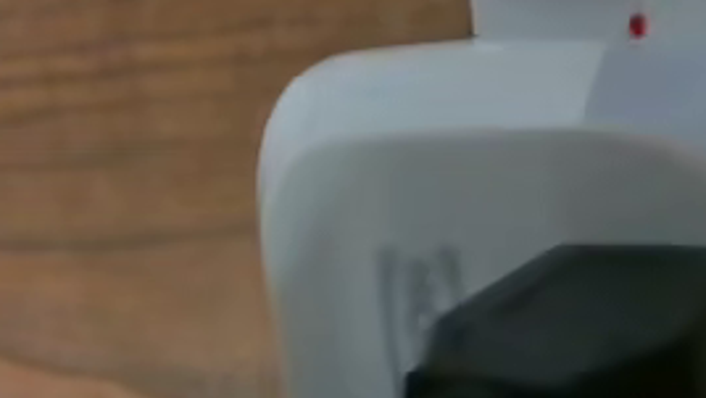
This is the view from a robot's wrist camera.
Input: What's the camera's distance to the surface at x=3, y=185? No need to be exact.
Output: 20 centimeters
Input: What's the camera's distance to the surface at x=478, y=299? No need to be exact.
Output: 6 centimeters
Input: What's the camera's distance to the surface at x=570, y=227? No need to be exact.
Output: 7 centimeters
